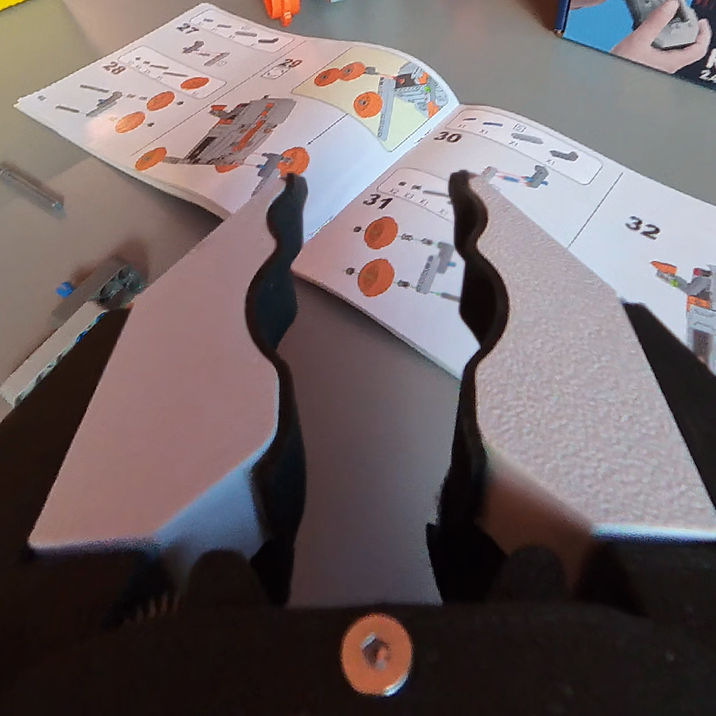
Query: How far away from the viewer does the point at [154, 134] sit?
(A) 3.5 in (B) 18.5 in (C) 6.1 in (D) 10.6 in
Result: (D) 10.6 in
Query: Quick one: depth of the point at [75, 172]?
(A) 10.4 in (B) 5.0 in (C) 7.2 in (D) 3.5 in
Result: (A) 10.4 in
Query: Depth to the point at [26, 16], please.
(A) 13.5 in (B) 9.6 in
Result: (A) 13.5 in
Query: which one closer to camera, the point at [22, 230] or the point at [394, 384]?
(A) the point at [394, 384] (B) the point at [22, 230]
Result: (A) the point at [394, 384]
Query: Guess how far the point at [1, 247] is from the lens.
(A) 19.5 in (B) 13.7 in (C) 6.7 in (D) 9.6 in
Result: (D) 9.6 in
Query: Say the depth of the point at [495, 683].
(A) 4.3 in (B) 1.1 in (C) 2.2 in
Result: (C) 2.2 in
